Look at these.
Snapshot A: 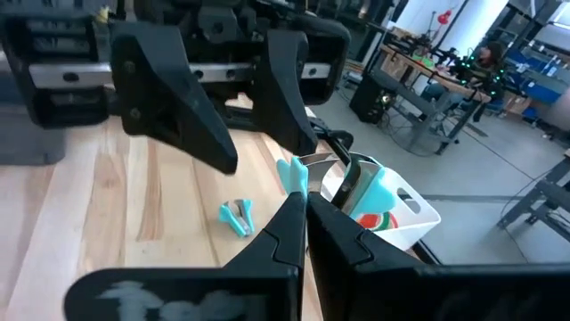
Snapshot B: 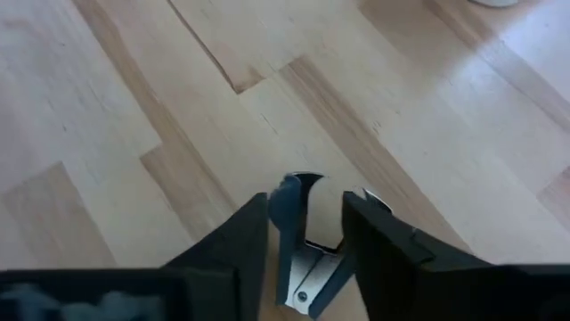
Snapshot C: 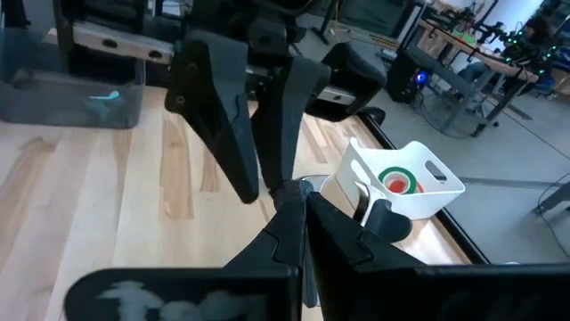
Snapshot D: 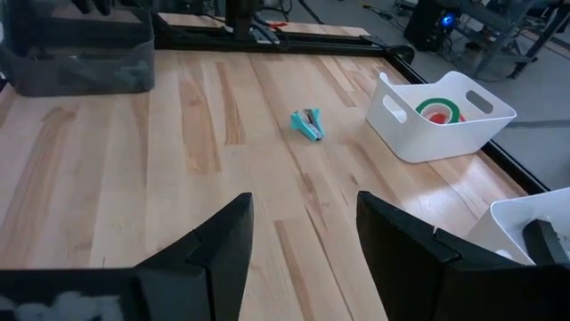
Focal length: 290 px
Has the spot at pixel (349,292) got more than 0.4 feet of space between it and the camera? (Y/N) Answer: Y.
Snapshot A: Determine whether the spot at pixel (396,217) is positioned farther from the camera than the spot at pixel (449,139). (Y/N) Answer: N.
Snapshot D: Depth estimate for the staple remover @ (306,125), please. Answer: Around 1.4 feet.
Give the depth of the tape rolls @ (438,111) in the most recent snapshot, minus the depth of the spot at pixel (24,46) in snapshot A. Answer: 1.0 feet.
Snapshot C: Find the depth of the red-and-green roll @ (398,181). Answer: Around 1.6 feet.
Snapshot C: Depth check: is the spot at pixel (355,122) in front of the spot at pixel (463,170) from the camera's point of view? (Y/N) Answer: Y.
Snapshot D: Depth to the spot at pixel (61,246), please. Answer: Around 0.9 feet.
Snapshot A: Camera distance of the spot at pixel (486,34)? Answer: Around 12.8 feet.
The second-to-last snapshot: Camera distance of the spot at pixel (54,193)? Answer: Around 1.1 feet.
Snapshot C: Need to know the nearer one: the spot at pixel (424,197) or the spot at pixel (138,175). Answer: The spot at pixel (138,175).
